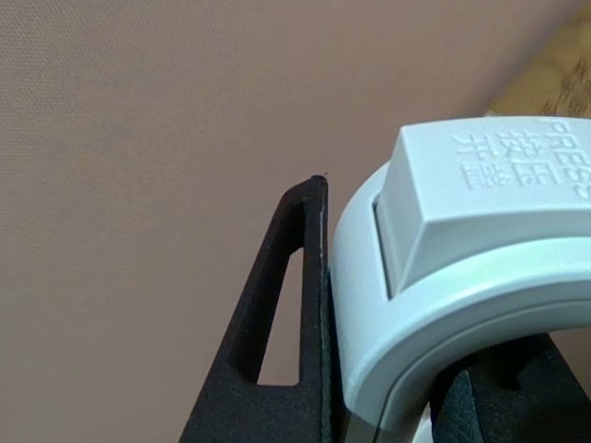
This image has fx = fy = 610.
Q: camera to point (454, 64) distance pls
(in inches) Reply in plain English.
A: From where the picture was taken, point (454, 64) is about 12.5 inches away.
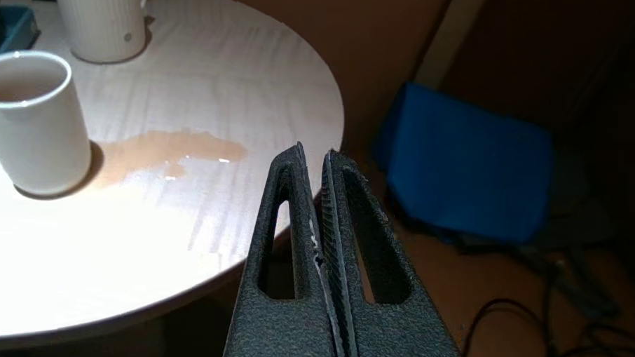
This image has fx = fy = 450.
Q: camera to point (570, 31) distance pls
(in inches) Reply in plain English.
A: From where the picture was taken, point (570, 31) is about 29.5 inches away.
